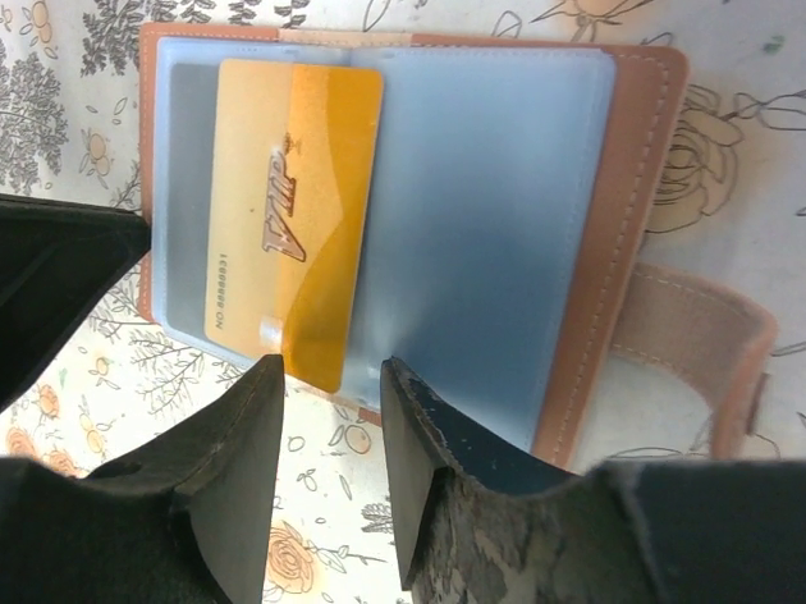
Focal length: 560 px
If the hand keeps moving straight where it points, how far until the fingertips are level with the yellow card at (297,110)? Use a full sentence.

The forward offset of the yellow card at (297,110) from the gripper's fingertips along the gripper's axis is 5.1 cm.

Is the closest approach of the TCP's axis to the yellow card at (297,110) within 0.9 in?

Nope.

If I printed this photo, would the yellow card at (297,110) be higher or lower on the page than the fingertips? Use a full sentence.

The yellow card at (297,110) is higher in the photo.

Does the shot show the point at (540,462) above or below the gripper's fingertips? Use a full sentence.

In the shot, the point at (540,462) is below the gripper's fingertips.

